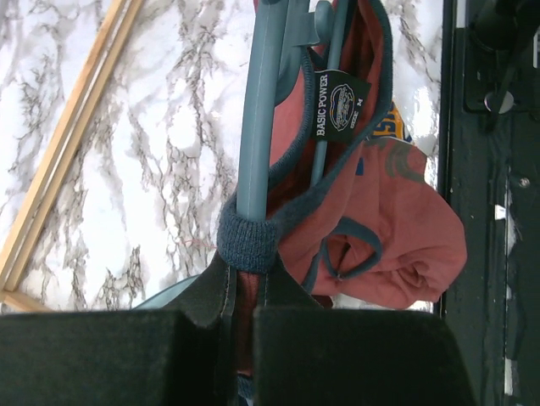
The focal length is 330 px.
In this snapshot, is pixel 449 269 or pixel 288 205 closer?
pixel 288 205

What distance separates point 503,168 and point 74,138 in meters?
0.568

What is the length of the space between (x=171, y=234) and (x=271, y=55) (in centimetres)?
38.3

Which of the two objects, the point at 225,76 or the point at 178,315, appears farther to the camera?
the point at 225,76

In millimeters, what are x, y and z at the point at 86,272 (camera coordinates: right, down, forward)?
(-260, 98, 465)

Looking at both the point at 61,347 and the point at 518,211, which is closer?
the point at 61,347

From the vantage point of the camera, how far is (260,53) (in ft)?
0.324

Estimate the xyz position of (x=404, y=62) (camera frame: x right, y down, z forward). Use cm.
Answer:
(17.1, -17.8, 41.9)

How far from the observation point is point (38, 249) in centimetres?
48.8

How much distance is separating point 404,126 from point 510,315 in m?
0.237

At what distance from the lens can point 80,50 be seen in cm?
53.0

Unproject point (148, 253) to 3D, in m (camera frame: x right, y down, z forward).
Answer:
(-0.165, 0.069, 0.450)

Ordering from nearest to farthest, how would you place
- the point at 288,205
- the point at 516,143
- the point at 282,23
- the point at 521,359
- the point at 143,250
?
the point at 282,23 < the point at 288,205 < the point at 521,359 < the point at 516,143 < the point at 143,250

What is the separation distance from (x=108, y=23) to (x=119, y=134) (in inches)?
6.11

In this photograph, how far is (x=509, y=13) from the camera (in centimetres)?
33.1

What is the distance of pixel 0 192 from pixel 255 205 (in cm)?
59.2

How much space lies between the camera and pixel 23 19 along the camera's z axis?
1.859 ft

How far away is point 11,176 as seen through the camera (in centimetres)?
52.0

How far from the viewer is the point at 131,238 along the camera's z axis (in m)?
0.459

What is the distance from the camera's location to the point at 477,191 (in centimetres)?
37.8

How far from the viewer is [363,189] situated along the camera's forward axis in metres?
0.330

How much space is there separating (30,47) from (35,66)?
0.130 ft

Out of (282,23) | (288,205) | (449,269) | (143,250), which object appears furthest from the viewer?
(143,250)
